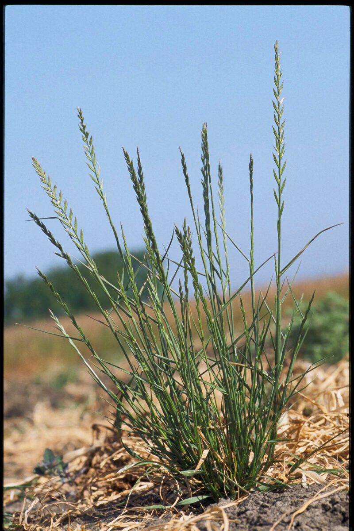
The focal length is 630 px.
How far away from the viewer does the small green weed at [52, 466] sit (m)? Approximately 1.094 m.
